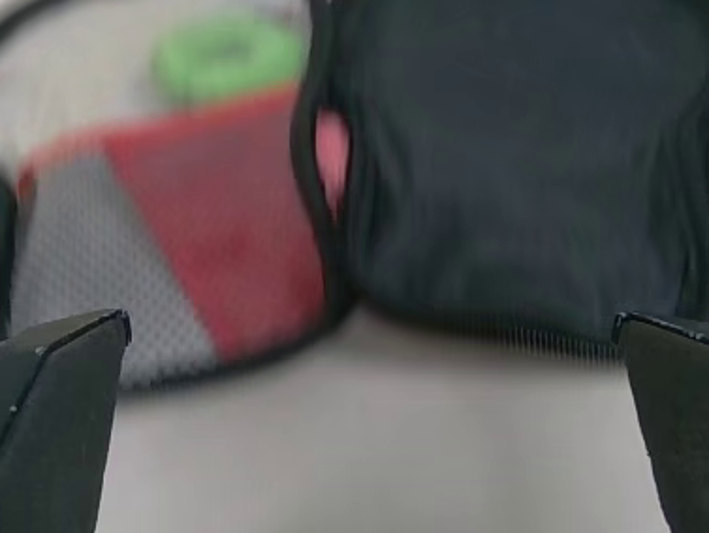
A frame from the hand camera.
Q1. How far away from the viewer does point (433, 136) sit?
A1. 10.6 in

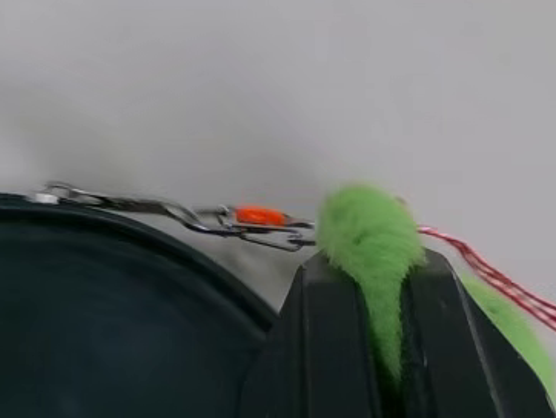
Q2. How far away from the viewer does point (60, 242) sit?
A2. 5.2 in

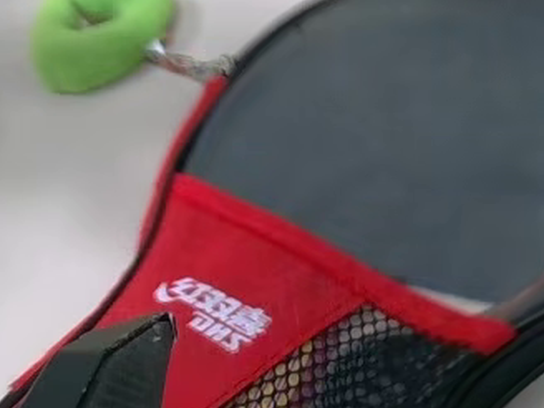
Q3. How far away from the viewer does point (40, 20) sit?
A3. 12.8 in

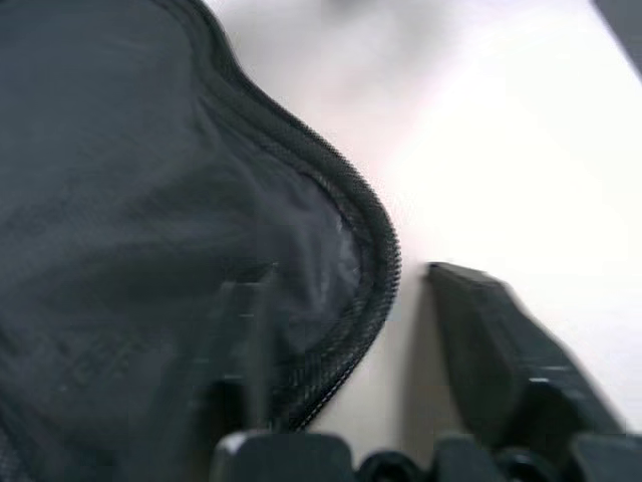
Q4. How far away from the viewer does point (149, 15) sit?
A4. 6.6 in

